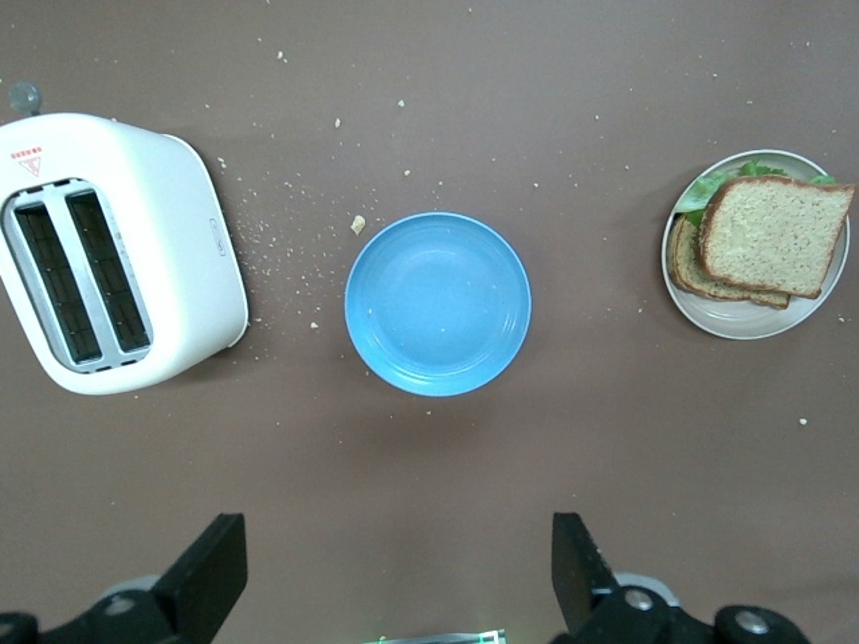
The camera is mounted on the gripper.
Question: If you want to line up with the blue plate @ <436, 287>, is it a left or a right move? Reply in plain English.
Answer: Going by the photo, right.

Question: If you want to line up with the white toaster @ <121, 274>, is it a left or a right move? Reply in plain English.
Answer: Going by the photo, left.

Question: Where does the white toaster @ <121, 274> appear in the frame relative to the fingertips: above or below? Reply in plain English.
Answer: In the frame, the white toaster @ <121, 274> is above the fingertips.

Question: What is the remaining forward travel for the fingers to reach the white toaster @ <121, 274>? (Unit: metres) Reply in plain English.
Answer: It's 0.274 meters.

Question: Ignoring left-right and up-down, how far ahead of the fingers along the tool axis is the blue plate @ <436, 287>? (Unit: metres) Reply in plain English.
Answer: The blue plate @ <436, 287>: 0.409 meters.

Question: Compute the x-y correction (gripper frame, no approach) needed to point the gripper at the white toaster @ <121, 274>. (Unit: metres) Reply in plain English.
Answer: Move 0.250 meters left and 0.083 meters up.

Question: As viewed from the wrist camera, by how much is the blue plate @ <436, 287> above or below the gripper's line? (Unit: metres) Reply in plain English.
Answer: Shift 0.070 meters up to line up.

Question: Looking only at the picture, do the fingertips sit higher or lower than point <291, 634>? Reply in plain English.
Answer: In the picture, the fingertips appear higher than point <291, 634>.

